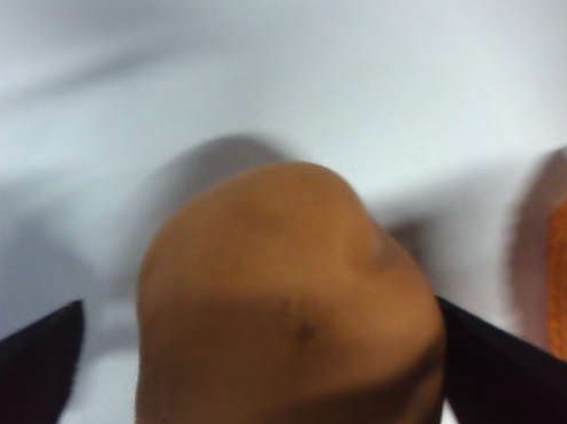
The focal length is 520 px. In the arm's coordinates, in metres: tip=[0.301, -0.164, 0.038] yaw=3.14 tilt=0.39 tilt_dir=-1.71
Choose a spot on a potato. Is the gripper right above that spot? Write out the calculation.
Potato: pixel (291, 325)
Where the gripper would land: (255, 316)
Error right in the image ≈ 0.004 m
Error up in the image ≈ 0.006 m
Image right, in the arm's axes = (cos(yaw), sin(yaw)) = (cos(3.14), sin(3.14)) = (-1.000, 0.002)
Image up, in the arm's axes = (-sin(yaw), cos(yaw)) = (-0.002, -1.000)
Move = error right × image right + error up × image up = 0.004 × (-1.000, 0.002) + 0.006 × (-0.002, -1.000) = (-0.004, -0.006) m
Target = tip + move = (0.301, -0.164) + (-0.004, -0.006) = (0.297, -0.170) m
Length of the move = √((-0.004)² + (-0.006)²) = 0.007 m
Lined up (within 0.02 m)? 0.007 < 0.02, so yes
